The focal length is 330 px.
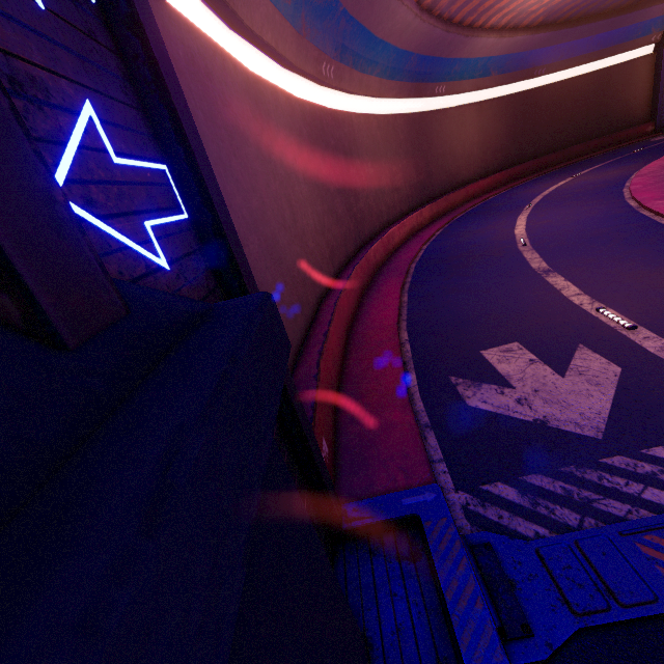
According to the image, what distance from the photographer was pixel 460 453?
5.68 m

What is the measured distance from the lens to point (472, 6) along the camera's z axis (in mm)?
20031

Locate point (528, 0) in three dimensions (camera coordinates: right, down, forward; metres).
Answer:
(13.15, -22.17, 22.20)

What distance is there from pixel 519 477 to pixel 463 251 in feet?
44.6

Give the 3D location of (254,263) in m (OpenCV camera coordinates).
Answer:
(-1.45, -1.29, 6.21)

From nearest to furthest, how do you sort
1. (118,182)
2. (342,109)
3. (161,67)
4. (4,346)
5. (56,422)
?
(56,422), (4,346), (118,182), (161,67), (342,109)

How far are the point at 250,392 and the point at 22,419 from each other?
699mm

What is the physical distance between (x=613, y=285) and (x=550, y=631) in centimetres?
939

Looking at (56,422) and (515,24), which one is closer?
(56,422)

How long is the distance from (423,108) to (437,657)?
30.8 meters

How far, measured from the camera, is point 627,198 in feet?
55.5

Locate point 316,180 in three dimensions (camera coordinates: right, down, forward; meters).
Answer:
(-0.57, -5.73, 12.52)

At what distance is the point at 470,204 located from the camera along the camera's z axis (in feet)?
90.7

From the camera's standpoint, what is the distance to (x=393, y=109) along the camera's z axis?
22453mm

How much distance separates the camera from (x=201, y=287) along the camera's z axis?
107 inches

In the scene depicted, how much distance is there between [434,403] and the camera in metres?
7.03

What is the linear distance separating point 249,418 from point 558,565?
4522 millimetres

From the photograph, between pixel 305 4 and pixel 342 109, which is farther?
pixel 342 109

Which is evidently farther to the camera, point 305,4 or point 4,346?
point 305,4

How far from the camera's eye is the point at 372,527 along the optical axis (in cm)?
455

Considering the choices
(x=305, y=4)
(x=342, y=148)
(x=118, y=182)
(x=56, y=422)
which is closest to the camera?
(x=56, y=422)

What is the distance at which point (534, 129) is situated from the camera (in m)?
33.8

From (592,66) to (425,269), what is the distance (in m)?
37.6
